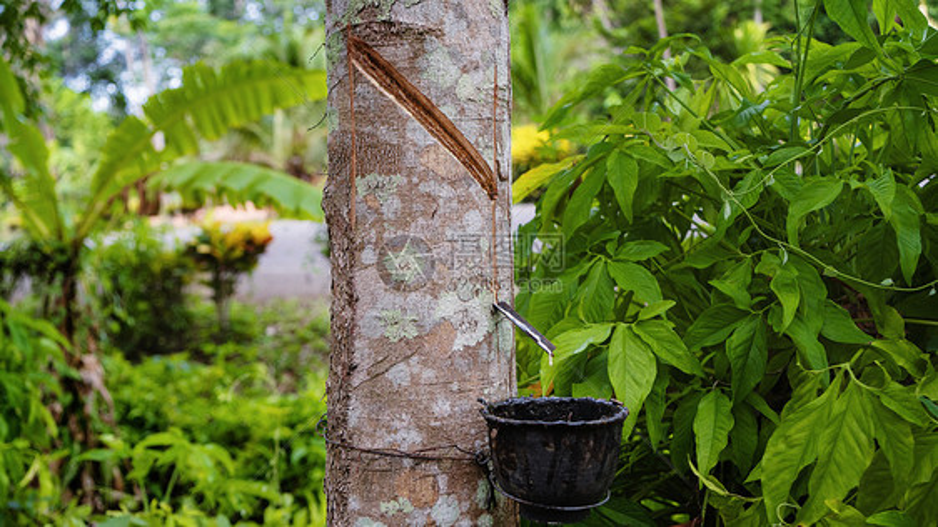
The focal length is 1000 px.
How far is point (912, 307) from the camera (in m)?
1.072
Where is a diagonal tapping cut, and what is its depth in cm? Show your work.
Position in the image: (421, 110)
Opposite edges: (347, 37), (496, 185)
Size in pixels = √((496 - 347)² + (185 - 37)²) = 210 px
True size ≈ 21.3 cm
Depth = focal length × true size / size in pixels = 1000 × 21.3 / 210 = 101.4 cm
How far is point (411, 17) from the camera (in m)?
1.010
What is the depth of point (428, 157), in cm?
101.0
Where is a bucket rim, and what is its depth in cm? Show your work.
Position in the image: (554, 422)
Opposite edges: (479, 412), (628, 412)
Size in pixels = 628 - 479 = 149 px
True size ≈ 14.2 cm
Depth = focal length × true size / size in pixels = 1000 × 14.2 / 149 = 95.3 cm
